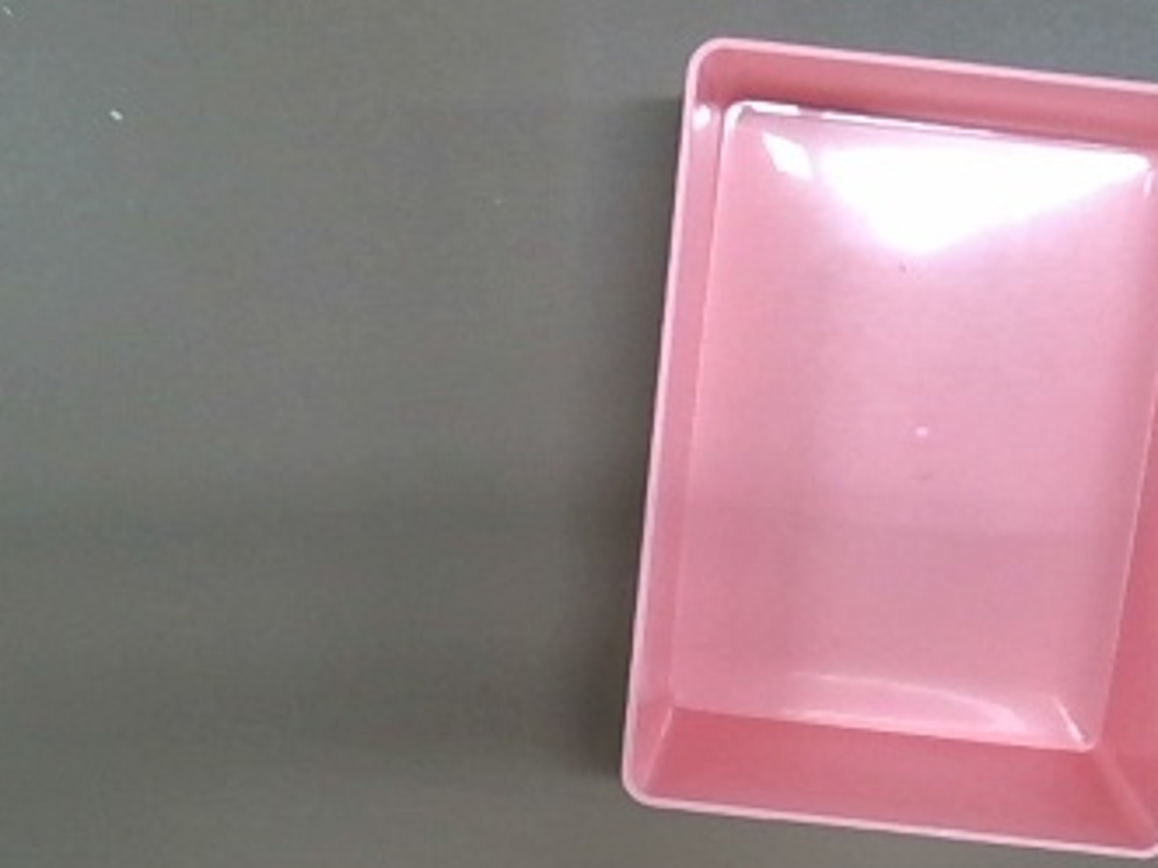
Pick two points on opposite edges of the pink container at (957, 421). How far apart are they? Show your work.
Real size ~ 32.7 cm
Opposite edges: (914, 835), (995, 69)
Size in pixels = sqrt((995 - 914)**2 + (835 - 69)**2) = 770 px
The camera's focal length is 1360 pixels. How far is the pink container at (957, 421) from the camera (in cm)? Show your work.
Distance = focal length * real size / size in pixels = 1360 * 32.7 / 770 = 57.8 cm
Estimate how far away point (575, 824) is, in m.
0.698
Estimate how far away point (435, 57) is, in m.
0.627
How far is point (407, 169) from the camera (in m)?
0.637
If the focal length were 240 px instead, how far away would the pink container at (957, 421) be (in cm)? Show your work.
Distance = focal length * real size / size in pixels = 240 * 32.7 / 770 = 10.2 cm
